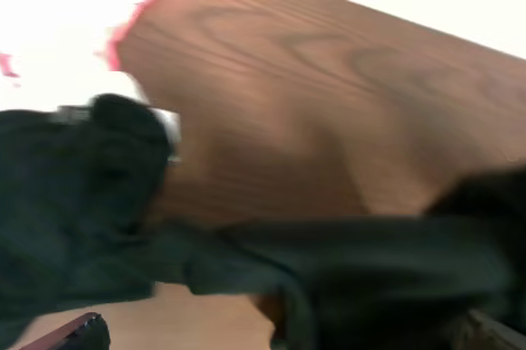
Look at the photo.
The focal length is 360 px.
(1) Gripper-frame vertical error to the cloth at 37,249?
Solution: Down 7.0 centimetres.
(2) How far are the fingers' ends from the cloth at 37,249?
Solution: 23.0 centimetres.
